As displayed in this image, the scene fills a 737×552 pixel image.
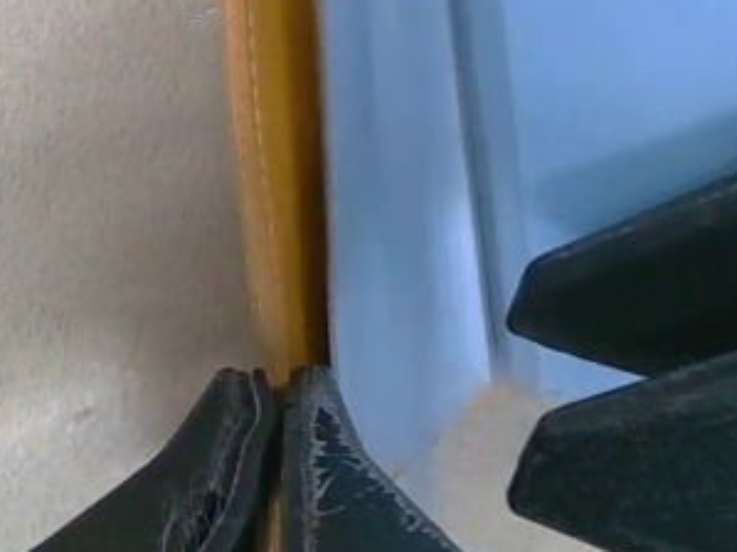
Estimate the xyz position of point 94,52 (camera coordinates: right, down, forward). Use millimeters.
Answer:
(-43, -35, 165)

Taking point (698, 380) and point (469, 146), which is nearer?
point (698, 380)

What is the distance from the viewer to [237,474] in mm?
103

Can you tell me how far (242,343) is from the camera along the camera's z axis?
189 mm

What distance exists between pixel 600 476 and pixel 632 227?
0.141 feet

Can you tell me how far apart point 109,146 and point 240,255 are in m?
0.03

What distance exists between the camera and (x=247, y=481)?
101mm

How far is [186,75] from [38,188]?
1.19 inches

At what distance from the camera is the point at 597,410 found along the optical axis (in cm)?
11.8

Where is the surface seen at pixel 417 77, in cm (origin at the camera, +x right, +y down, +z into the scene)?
(0.7, -3.0, 15.8)

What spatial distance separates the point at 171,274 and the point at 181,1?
0.05 meters

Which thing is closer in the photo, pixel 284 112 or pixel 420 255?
pixel 284 112

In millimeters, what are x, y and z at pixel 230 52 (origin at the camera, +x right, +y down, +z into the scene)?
(-16, -26, 124)

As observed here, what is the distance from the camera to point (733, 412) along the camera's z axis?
0.11 meters

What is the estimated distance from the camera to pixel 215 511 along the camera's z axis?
0.09 m

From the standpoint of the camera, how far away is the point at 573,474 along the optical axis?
0.392 ft

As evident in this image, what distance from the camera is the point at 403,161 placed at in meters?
0.15

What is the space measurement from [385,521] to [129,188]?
9.8 cm

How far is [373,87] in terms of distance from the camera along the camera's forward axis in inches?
5.72

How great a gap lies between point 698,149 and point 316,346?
0.08 meters
